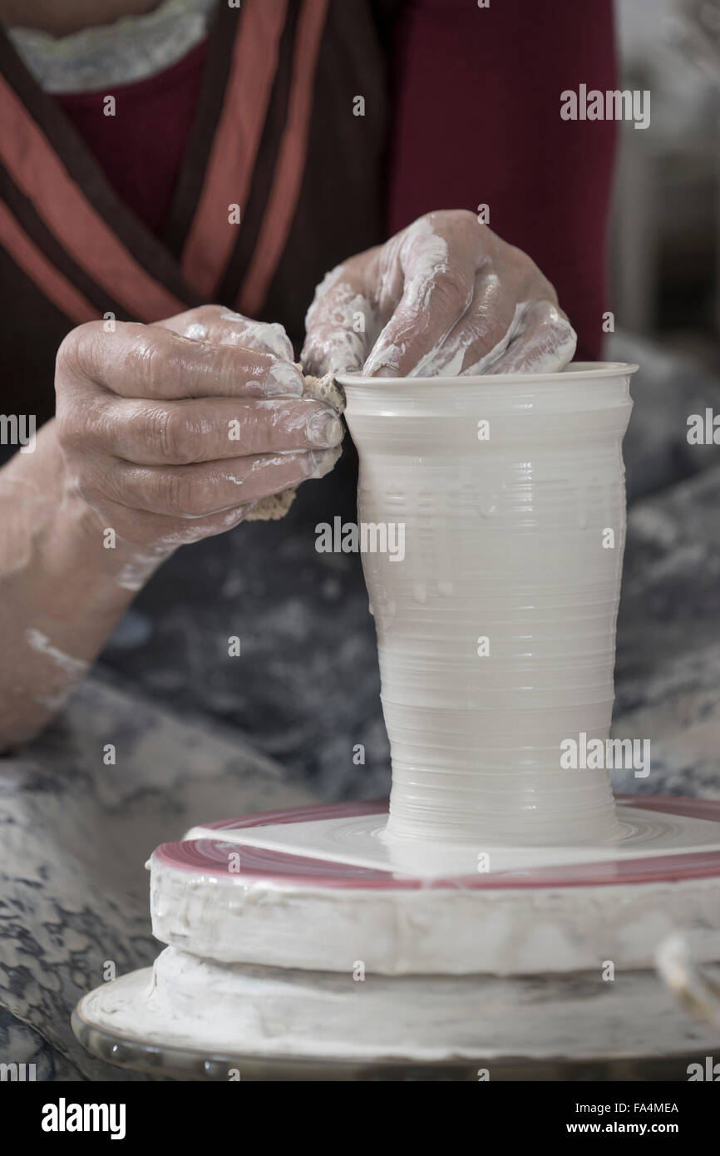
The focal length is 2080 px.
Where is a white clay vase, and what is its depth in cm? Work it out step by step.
Pixel: (495, 595)
Endpoints: (491, 377), (498, 842)
Size in the image = sqrt((498 - 491)^2 + (842 - 377)^2) = 465 px
Actual size ≈ 17.0 cm
Depth = focal length * actual size / size in the image = 2080 * 17.0 / 465 = 76.0 cm
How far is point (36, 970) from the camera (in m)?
0.854
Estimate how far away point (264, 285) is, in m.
1.103
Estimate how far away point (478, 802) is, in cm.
76.4
